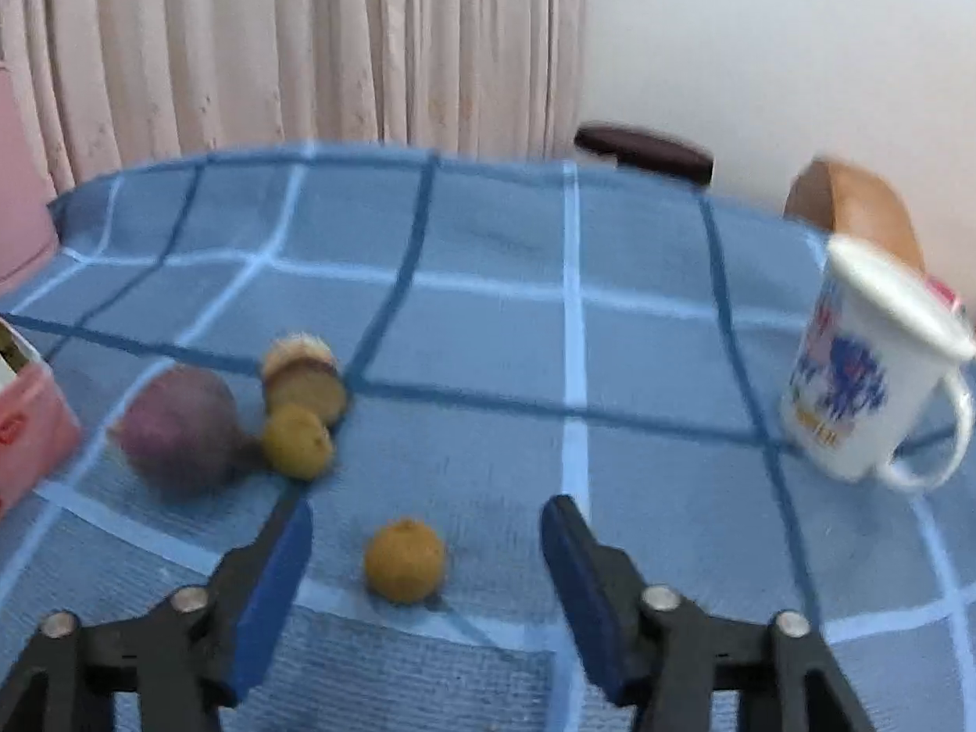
Is the purple fruit near (183, 437) or the small round yellow-brown fruit near (404, 560) the larger object in real life? -> The purple fruit.
Relative to the small round yellow-brown fruit near (404, 560), how far left/right, up/down and forward/back is the purple fruit near (183, 437), using the camera's directions? Roughly is fine. -> 3 inches left / 1 inch up / 0 inches forward.
I need the pink tin box near (22, 433) at the small round yellow-brown fruit near (404, 560). Do I move it left or right in the picture? -> Right.
Considering only the image's vertical axis, to reach the pink tin box near (22, 433), which way does the small round yellow-brown fruit near (404, 560) need to move? -> Up.
